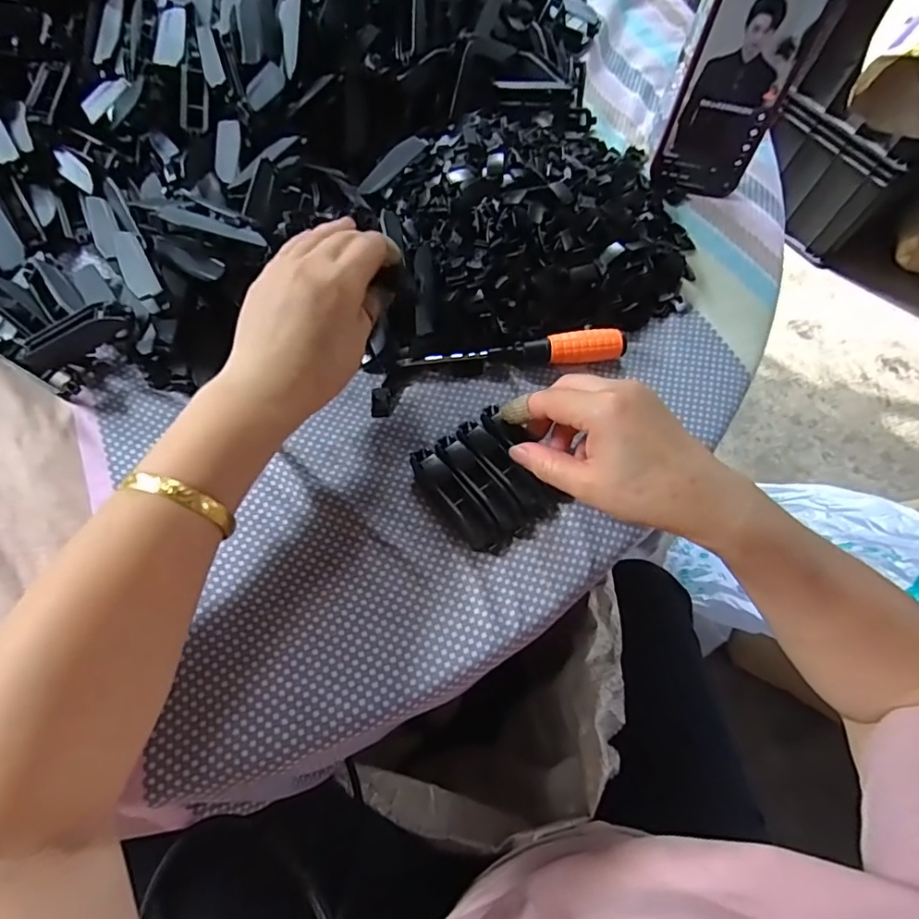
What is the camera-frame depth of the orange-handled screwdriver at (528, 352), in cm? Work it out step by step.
Opposite edges: (405, 366), (627, 343)
Actual span across the line of sight: about 15.4 cm
Span in the image = sqrt((627 - 405)^2 + (366 - 343)^2) = 223 px
Focal length: about 530 px
Distance from the camera = focal length * actual span / span in the image = 530 * 15.4 / 223 = 36.6 cm
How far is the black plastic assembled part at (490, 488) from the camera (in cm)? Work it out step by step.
Opposite edges: (460, 424), (529, 534)
Actual span across the line of sight: about 8.1 cm
Span in the image = sqrt((529 - 460)^2 + (534 - 424)^2) = 130 px
Distance from the camera = focal length * actual span / span in the image = 530 * 8.1 / 130 = 33.0 cm
